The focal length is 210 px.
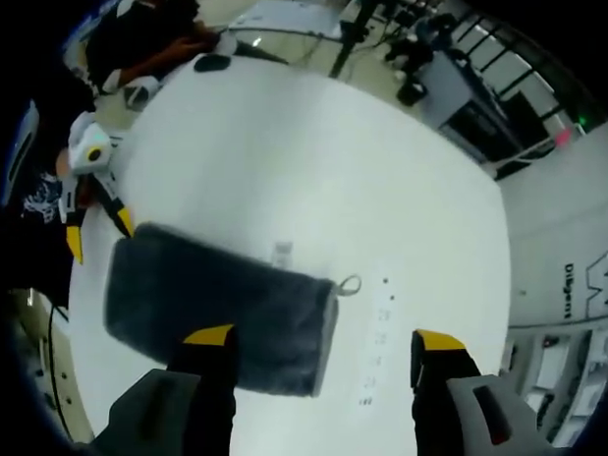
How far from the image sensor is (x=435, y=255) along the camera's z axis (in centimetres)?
37.1

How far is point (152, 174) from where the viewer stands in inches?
11.17

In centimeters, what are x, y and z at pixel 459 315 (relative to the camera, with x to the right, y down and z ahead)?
(35.4, 20.1, 34.8)

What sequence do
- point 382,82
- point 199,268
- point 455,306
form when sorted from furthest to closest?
1. point 382,82
2. point 455,306
3. point 199,268

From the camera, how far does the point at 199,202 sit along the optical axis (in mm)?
293

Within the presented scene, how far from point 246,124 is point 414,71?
9.090 feet

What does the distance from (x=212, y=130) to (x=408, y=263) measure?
17.38 inches

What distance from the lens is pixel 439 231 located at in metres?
0.392

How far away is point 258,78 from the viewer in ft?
1.294

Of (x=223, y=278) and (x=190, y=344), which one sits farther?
(x=223, y=278)

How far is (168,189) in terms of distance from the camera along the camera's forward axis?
0.937 feet

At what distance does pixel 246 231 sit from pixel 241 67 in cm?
43.2

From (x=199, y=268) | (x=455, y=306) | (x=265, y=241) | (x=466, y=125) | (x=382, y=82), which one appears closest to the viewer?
(x=199, y=268)

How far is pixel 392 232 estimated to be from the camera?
35.8 centimetres

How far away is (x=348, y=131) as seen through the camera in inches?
15.82

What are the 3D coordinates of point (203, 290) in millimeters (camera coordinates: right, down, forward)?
(-132, 80, 241)

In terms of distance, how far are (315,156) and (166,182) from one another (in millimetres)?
267

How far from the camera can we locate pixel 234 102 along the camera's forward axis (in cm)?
35.9

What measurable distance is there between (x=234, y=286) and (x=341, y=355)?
7.58 inches

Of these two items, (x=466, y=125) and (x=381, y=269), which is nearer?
(x=381, y=269)

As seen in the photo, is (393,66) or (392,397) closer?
(392,397)

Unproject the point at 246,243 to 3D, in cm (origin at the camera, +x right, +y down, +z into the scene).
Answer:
(-8.4, 2.2, 29.4)

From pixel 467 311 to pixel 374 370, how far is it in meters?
0.288
